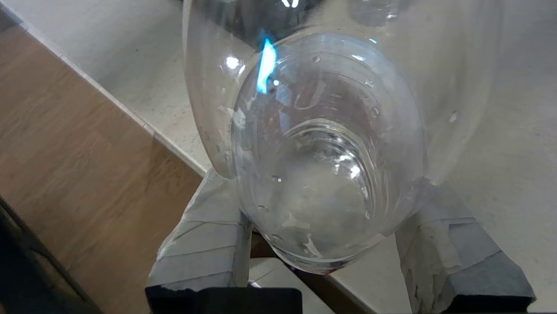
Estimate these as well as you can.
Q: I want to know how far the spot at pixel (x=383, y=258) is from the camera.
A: Around 25.7cm.
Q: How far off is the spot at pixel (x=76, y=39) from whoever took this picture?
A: Around 39.3cm.
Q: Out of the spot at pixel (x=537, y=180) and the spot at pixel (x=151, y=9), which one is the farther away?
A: The spot at pixel (x=151, y=9).
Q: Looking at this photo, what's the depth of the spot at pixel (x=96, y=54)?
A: Around 39.1cm.
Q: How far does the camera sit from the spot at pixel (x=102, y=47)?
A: Around 39.1cm.
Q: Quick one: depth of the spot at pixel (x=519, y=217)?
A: Around 26.9cm.
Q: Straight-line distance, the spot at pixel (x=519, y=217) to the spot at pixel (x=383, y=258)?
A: Around 13.2cm.
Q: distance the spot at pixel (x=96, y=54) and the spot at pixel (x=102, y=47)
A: Around 1.1cm.
